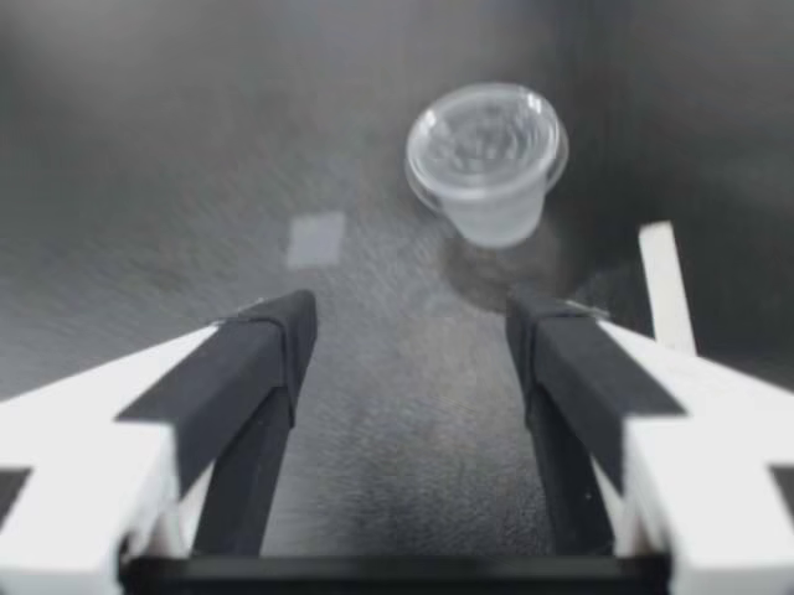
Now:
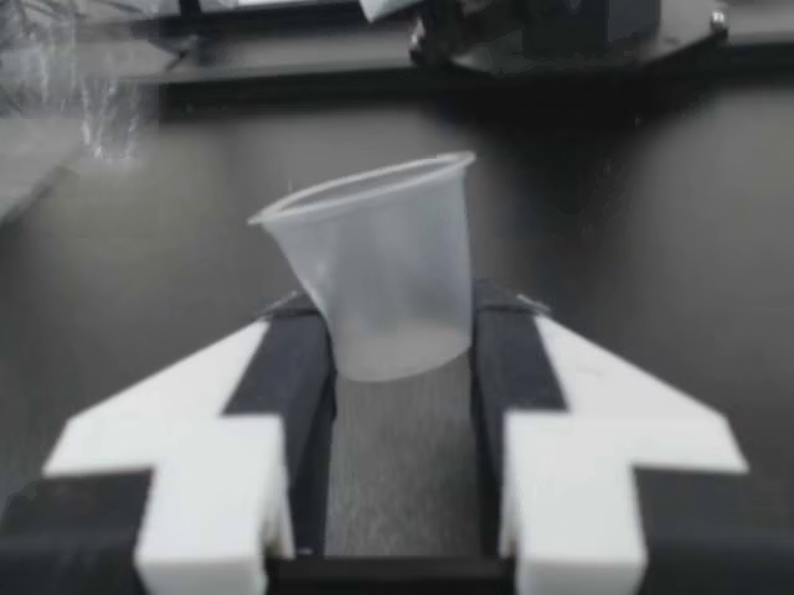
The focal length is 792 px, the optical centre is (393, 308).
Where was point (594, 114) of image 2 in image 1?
out of view
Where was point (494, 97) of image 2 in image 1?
out of view
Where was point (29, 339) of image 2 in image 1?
[32, 163]
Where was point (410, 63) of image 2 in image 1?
out of view
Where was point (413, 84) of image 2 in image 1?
out of view
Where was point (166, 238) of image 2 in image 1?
[144, 20]
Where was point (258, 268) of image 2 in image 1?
[253, 40]
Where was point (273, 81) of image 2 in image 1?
out of view
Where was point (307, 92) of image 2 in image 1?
out of view
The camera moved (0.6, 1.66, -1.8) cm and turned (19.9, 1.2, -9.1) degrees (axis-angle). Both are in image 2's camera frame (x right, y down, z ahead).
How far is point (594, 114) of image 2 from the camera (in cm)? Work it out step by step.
Same point in image 1: out of view, so can't triangulate
Estimated depth ≈ 48.2 cm
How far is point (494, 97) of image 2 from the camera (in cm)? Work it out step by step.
Same point in image 1: out of view, so can't triangulate
Estimated depth ≈ 52.5 cm
